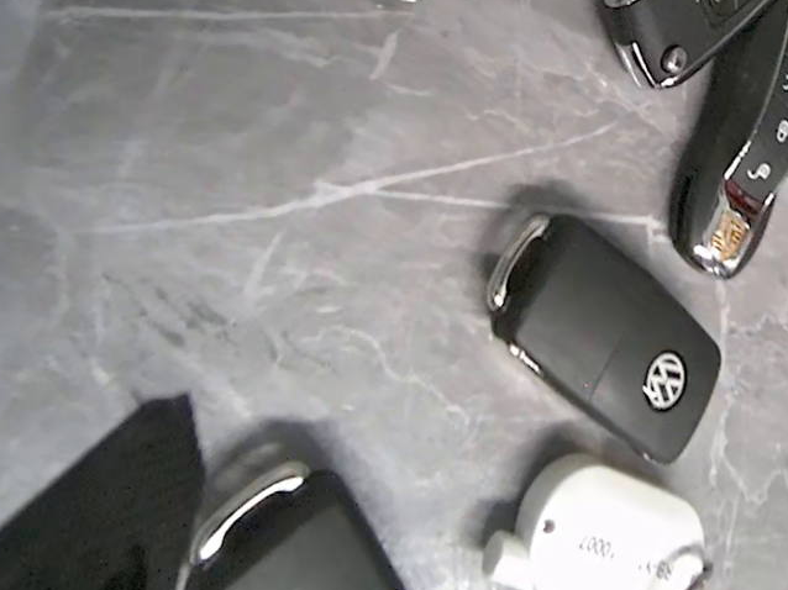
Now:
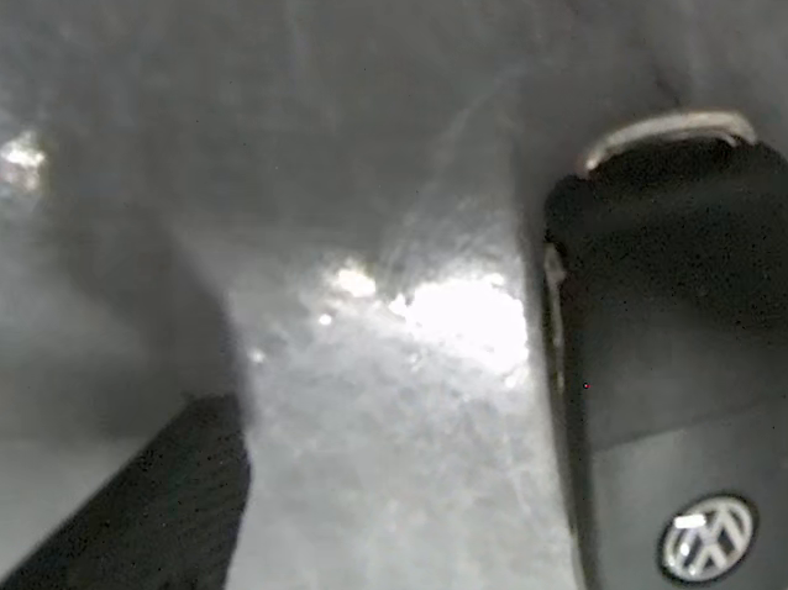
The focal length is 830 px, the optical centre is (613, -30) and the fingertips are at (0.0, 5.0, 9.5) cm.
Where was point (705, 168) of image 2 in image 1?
[275, 513]
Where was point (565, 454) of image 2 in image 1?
out of view
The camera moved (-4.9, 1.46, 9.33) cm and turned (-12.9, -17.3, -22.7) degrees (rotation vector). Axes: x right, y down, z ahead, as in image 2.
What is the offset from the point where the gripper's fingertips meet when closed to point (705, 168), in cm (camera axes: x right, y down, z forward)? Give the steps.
Same point in image 1: (275, 513)
Lens distortion: small
Corrected for the turn = (275, 513) rotated by (12.9, 17.3, 22.7) degrees = (440, 152)
Disparity in x = 440 - 705 = -265 px
Pixels from centre = 440 - 613 = -173 px
Depth = (focal length * move right - pixels from centre * move ahead) / disparity = (830 * (-4.9) - (-173) * 9.33) / (-265) = (-4067 - (-1614.09)) / (-265) = -2452.91 / (-265) = 9.3 cm
Right of the camera = (x - centre x) * depth / focal length = (705 - 613) * 9.3 / 830 = 1.0 cm
Down from the camera = (y - centre y) * depth / focal length = (168 - (-30)) * 9.3 / 830 = 2.2 cm
From the fingertips = (right, down, depth) - fingertips = (1.0, 2.2, 9.3) - (0.0, 5.0, 9.5) = (1.0, -2.8, -0.2) cm
Between the fingers? no
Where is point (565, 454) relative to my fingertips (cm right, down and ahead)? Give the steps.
Same point in image 1: out of view, so can't triangulate
Depth by eye ≈ 10.5 cm
Right of the camera ≈ -0.6 cm
Down from the camera ≈ 5.7 cm
From the fingertips = (right, down, depth) - fingertips = (-0.6, 5.7, 10.5) - (0.0, 5.0, 9.5) = (-0.6, 0.7, 1.0) cm
Between the fingers? maybe
